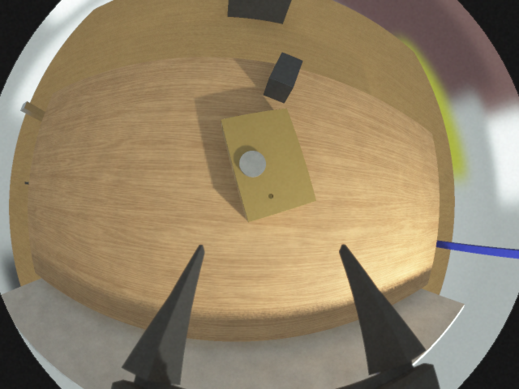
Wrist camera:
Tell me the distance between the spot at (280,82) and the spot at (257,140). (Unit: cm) 15.1
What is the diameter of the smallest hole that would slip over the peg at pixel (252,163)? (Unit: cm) 4.9
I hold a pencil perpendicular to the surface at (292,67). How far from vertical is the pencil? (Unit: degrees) 0
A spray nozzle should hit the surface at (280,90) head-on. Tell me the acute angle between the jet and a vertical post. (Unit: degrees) 90
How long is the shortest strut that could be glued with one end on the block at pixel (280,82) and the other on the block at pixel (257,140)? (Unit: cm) 5.0
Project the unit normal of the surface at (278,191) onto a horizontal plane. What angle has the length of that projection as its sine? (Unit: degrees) 0
